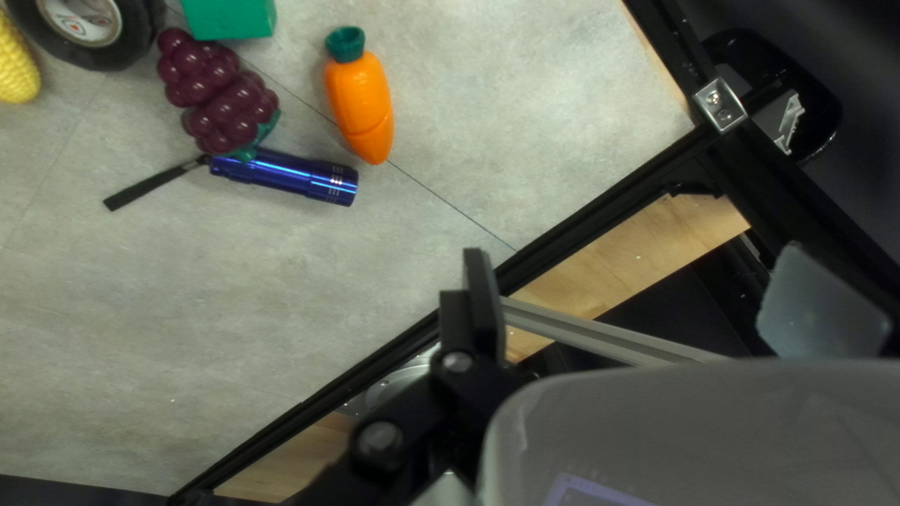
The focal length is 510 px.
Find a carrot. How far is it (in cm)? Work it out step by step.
Location: (357, 90)
Endpoints: (340, 28), (378, 163)
Apparent size = √((378 - 340)² + (163 - 28)²) = 140 px
True size ≈ 7.8 cm
Distance from the camera = focal length × true size / apparent size = 510 × 7.8 / 140 = 28.4 cm
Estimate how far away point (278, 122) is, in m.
0.306
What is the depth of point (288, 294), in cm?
42.2
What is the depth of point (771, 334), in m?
0.152
